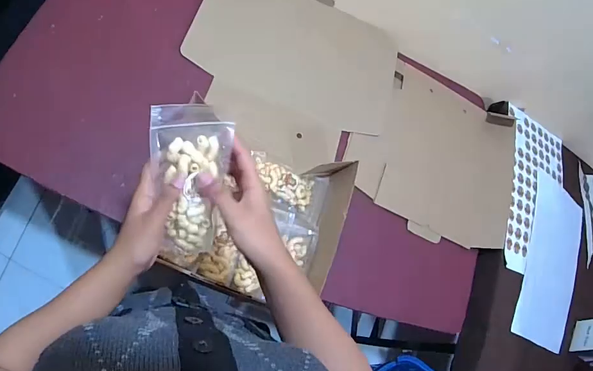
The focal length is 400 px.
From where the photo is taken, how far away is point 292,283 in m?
0.422

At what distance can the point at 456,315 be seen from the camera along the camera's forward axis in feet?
2.684

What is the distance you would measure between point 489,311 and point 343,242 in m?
0.442

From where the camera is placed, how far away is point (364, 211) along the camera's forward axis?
832mm

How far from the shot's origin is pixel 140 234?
1.190 feet

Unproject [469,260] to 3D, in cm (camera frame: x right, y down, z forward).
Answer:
(43.5, 19.3, 89.5)

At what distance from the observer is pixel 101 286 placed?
0.370 meters

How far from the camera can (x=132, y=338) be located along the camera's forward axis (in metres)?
0.294

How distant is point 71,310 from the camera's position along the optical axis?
367mm

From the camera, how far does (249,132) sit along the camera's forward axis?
79.6cm

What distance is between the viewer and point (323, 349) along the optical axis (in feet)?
1.482

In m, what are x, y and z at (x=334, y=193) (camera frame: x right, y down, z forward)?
(0.075, 0.018, 0.774)

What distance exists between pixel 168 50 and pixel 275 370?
68.6 centimetres

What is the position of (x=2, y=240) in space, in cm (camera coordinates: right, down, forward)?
(-105.5, 25.6, 115.8)

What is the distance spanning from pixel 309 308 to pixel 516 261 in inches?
28.76
